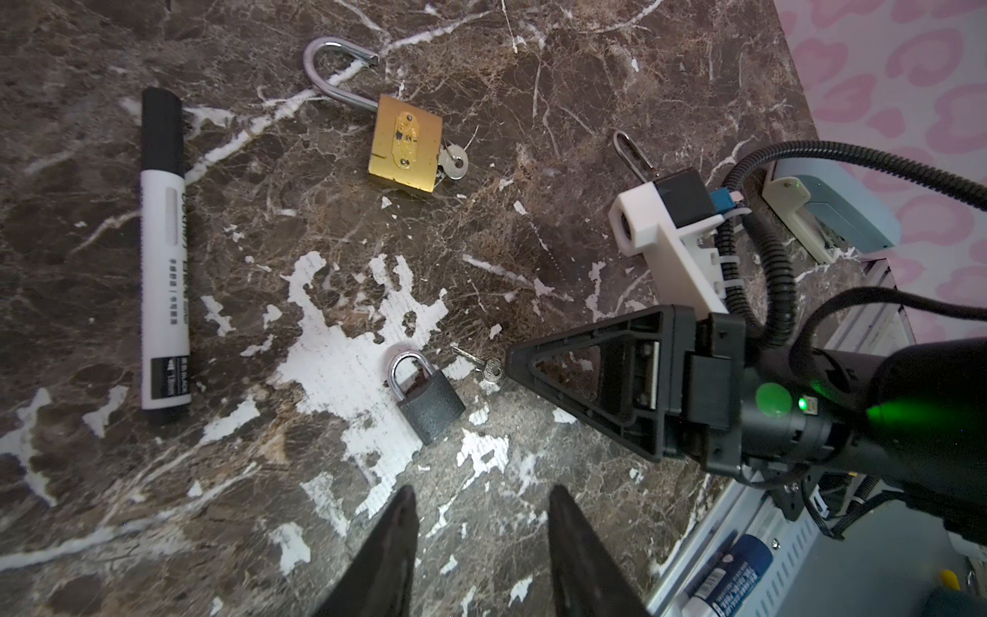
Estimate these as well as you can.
Relative to the black padlock, the gripper is on the right.
To get to the spot where the small key at (484, 364) is, the black padlock at (430, 398) should go, by the camera's axes, 3 centimeters to the right, 1 centimeter up and 3 centimeters forward.
